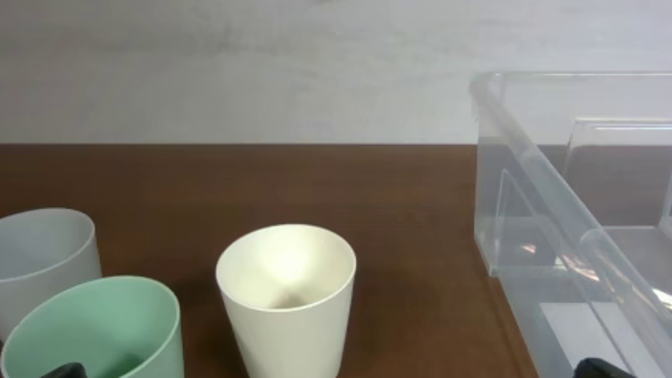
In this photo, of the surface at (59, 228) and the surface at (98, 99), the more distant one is the surface at (98, 99).
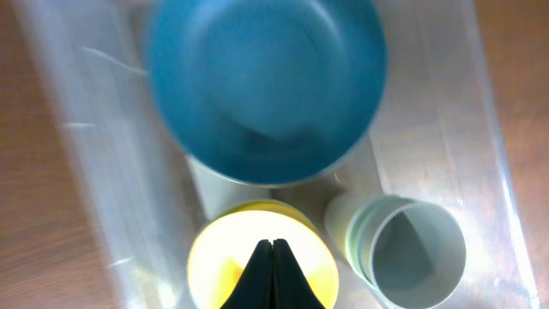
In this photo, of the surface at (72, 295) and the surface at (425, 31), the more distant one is the surface at (425, 31).
